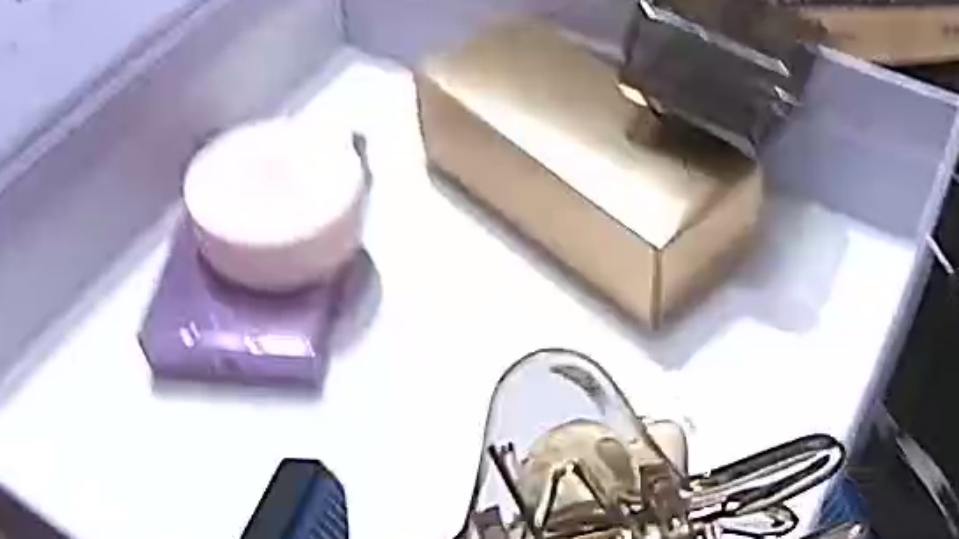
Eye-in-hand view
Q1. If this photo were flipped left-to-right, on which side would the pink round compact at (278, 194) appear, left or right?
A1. right

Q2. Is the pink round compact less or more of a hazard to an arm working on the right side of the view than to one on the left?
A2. less

